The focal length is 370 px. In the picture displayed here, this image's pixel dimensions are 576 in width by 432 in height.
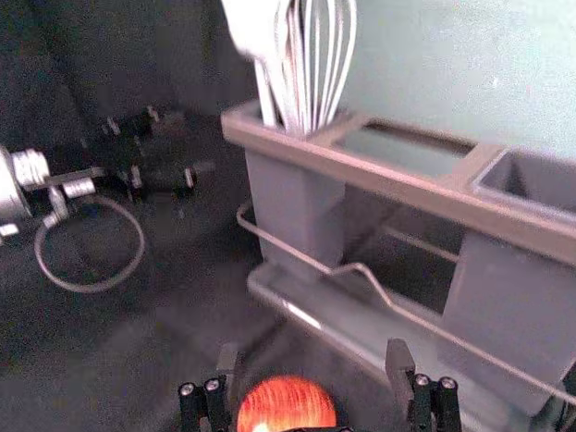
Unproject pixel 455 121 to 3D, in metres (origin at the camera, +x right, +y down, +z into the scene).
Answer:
(0.328, -0.185, 0.710)

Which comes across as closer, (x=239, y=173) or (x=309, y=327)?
(x=309, y=327)

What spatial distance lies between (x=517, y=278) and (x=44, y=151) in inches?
13.58

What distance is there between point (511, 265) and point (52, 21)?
745 millimetres

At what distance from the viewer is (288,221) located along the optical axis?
0.256 m

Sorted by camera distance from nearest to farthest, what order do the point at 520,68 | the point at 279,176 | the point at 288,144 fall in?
the point at 288,144 < the point at 279,176 < the point at 520,68

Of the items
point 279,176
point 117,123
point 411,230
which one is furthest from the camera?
point 411,230

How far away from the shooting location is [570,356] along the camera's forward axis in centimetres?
15.9

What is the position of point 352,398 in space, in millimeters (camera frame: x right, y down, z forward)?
(45, 126, 249)

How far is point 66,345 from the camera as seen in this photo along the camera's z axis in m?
0.298

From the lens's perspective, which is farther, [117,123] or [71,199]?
[117,123]

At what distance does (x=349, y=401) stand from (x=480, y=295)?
4.93 inches

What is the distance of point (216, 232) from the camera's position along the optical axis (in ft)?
1.329

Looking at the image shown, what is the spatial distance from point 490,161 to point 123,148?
287 mm

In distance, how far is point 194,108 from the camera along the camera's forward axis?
0.818 meters

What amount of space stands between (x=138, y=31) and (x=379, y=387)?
725 mm

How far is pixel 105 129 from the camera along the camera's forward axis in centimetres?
33.3

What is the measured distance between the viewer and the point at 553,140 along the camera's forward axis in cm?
62.0

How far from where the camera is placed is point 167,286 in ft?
1.128

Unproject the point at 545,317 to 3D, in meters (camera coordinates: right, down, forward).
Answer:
(0.112, 0.045, 0.157)

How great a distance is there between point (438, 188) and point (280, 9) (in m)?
0.126

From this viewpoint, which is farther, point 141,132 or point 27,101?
point 27,101

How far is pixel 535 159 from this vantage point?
170mm
